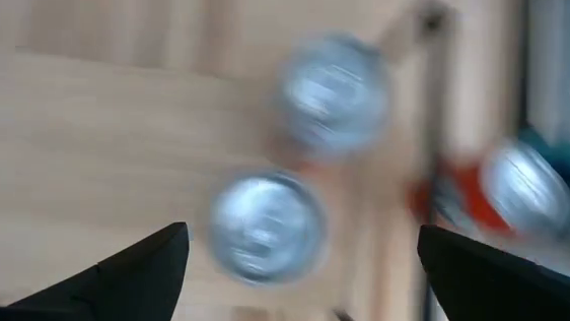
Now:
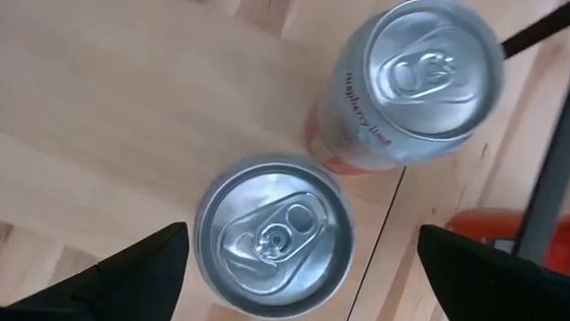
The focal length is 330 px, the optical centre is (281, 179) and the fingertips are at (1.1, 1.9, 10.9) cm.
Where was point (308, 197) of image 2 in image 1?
[286, 198]
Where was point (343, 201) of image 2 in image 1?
[312, 193]
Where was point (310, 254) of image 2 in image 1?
[298, 236]
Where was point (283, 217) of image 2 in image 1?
[272, 217]
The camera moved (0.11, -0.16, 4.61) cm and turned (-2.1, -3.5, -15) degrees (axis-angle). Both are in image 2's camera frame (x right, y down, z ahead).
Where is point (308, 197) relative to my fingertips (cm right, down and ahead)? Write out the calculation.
In image 1: (286, 198)
Lens distortion: small
With the camera's turn undone = (286, 198) rotated by (2.1, 3.5, 15) degrees = (302, 189)
Parallax in y = 189 − 197 = -8 px, too small to triangulate
Depth ≈ 12.0 cm
Right of the camera = (x − centre x) × depth / focal length = (308 − 281) × 12.0 / 330 = 1.0 cm
Down from the camera = (y − centre y) × depth / focal length = (197 − 179) × 12.0 / 330 = 0.7 cm
Offset = (right, down, depth) − fingertips = (1.0, 0.7, 12.0) − (1.1, 1.9, 10.9) = (-0.1, -1.2, 1.1) cm
If I closed now, would that point be between the fingertips? maybe
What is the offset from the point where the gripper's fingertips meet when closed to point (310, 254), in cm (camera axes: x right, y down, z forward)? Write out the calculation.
In image 1: (298, 236)
Lens distortion: small
With the camera's turn undone = (298, 236) rotated by (2.1, 3.5, 15) degrees = (304, 229)
Parallax in y = 229 − 254 = -25 px
Pixels from centre = 229 − 179 = 50 px
Depth = (focal length × move down − pixels from centre × move ahead) / parallax = (330 × (-0.16) − 50 × 4.61) / (-25) = (-52.8 − 230.5) / (-25) = -283.3 / (-25) = 11.3 cm
Right of the camera = (x − centre x) × depth / focal length = (310 − 281) × 11.3 / 330 = 1.0 cm
Down from the camera = (y − centre y) × depth / focal length = (254 − 179) × 11.3 / 330 = 2.6 cm
Offset = (right, down, depth) − fingertips = (1.0, 2.6, 11.3) − (1.1, 1.9, 10.9) = (-0.1, 0.7, 0.4) cm
If I closed now, would that point be between the fingertips? yes
